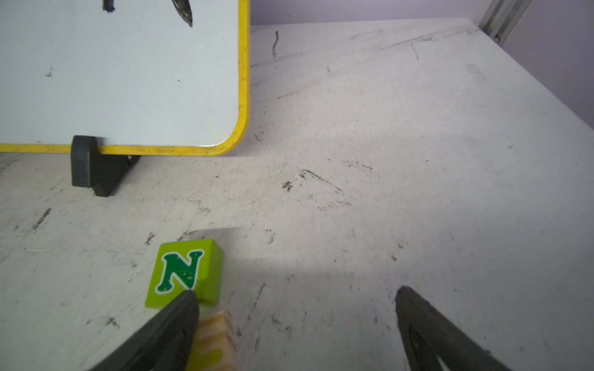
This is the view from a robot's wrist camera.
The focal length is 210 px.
**Question:** The gripper needs to line up with the ninth pale cube at (215, 340); what side-to-side move does that take? Reply in plain English.
**Answer:** To be in line with the ninth pale cube at (215, 340), the fingertips should slide 3.5 cm to the left.

**Question:** What vertical correction in the tool frame aligns the tool tip with the ninth pale cube at (215, 340)? Reply in plain English.
**Answer:** Seen from the wrist camera, the ninth pale cube at (215, 340) sits off the gripper axis vertically, at 1.1 cm down.

